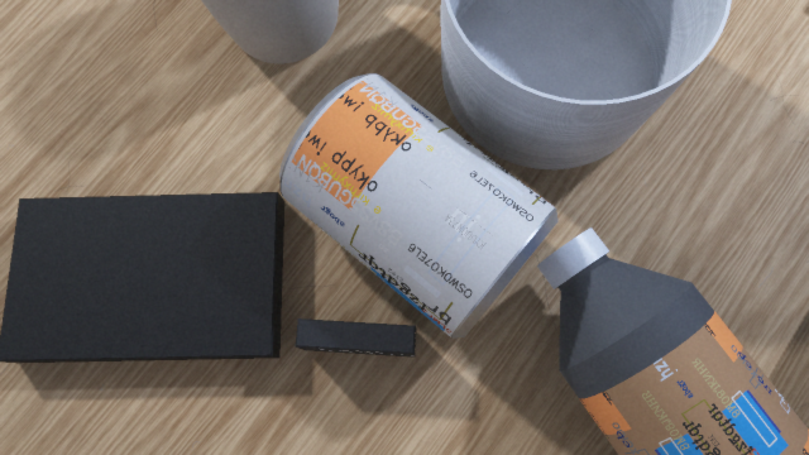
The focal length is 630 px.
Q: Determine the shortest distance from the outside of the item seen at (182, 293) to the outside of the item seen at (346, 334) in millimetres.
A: 13
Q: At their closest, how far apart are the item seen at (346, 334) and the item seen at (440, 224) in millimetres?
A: 6
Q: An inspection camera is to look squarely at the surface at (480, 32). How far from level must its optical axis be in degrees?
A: 90
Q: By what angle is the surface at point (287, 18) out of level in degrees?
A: 86
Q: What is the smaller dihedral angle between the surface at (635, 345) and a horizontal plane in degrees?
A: 19
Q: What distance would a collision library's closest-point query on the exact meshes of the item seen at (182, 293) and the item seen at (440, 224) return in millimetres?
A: 10
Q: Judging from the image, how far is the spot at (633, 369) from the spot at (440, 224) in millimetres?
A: 94
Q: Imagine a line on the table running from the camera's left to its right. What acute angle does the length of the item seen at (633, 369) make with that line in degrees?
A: 57
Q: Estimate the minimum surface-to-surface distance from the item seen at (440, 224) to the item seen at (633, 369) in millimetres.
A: 5
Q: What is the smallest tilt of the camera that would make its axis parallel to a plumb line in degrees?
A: 14
